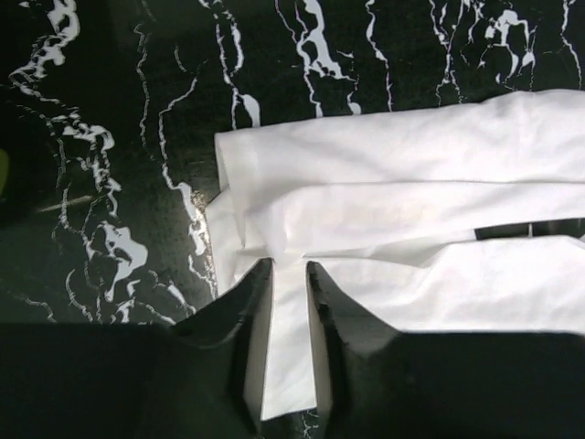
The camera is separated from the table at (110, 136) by twenty-three centimetres.
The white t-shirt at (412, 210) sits twenty-five centimetres from the camera.
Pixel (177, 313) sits twenty-six centimetres from the camera.
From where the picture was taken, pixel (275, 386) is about twenty-seven centimetres away.
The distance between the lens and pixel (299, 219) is twenty-five centimetres.
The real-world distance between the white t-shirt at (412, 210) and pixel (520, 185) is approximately eight centimetres.
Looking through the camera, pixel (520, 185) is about twenty-five centimetres away.
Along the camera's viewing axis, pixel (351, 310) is nine centimetres out.
